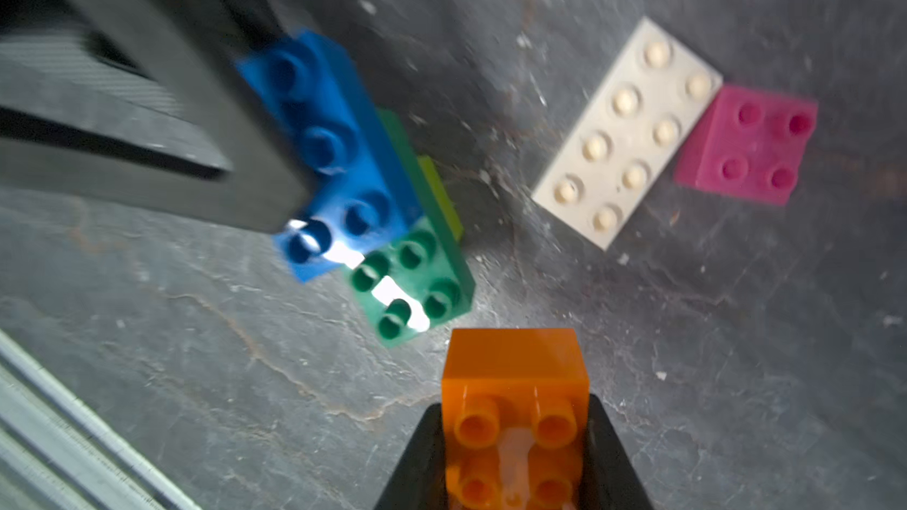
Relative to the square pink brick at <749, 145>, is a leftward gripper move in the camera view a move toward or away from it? away from
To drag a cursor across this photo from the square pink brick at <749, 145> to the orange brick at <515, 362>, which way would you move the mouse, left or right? left
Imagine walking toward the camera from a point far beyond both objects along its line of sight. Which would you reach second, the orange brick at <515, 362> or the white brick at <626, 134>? the orange brick
